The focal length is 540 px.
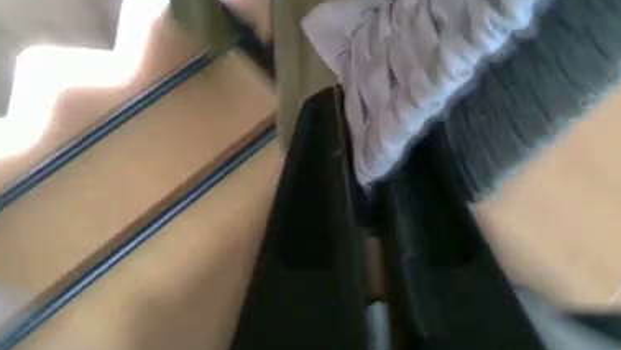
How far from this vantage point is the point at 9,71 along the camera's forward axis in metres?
0.690

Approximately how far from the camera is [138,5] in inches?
29.59

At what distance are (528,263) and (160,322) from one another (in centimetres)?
52.9

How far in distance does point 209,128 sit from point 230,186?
9.2 cm

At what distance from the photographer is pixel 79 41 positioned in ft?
2.376

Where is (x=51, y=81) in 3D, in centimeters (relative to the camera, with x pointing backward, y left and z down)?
(-75.0, 37.2, -13.4)

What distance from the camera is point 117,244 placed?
70.8 centimetres

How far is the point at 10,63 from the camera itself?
0.689 meters

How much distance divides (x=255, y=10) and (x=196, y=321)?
0.456m

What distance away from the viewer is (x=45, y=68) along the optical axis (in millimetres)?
742

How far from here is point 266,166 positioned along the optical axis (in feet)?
2.518

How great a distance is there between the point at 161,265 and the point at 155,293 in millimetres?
35

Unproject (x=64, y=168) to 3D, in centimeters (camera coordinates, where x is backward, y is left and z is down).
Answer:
(-72.9, 33.9, -1.0)

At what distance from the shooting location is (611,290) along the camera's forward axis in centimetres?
80.8

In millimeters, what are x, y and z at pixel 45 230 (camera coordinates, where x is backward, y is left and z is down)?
(-704, 350, 73)

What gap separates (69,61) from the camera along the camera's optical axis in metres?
0.747

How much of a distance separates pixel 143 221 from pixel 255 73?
0.897 feet

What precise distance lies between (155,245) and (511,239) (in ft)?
1.697
